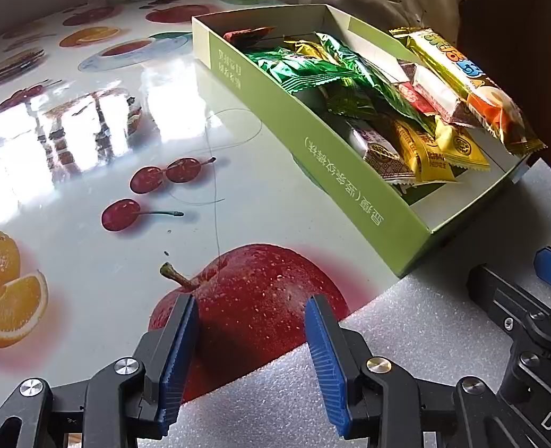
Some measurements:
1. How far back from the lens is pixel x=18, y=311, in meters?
Approximately 0.112 meters.
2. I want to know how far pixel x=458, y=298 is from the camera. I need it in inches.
Approximately 5.3 inches.
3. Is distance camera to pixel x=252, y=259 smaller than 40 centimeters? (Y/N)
Y.
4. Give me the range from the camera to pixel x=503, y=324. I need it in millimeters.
Approximately 109 millimeters.
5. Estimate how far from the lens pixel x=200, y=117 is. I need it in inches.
Approximately 7.9 inches.
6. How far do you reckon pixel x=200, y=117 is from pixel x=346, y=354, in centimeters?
Approximately 17.1 centimeters.
